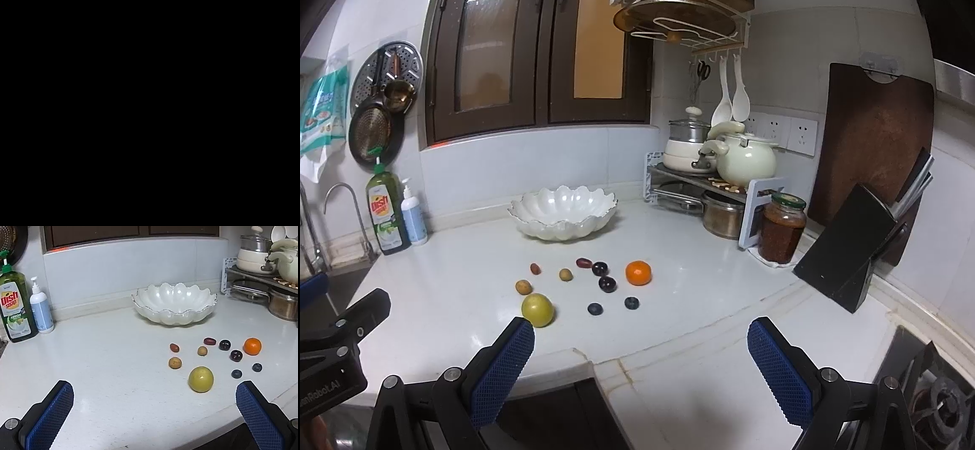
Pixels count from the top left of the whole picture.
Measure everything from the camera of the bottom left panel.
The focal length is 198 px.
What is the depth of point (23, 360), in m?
0.451
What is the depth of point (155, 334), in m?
0.551
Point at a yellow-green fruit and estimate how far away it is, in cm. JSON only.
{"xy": [201, 379], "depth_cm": 33.8}
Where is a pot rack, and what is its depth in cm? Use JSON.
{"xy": [264, 279], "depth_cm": 61.9}
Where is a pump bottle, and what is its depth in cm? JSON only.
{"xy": [40, 310], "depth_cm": 54.4}
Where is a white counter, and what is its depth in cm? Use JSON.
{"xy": [99, 365], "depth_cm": 43.9}
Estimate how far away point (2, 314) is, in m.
0.479
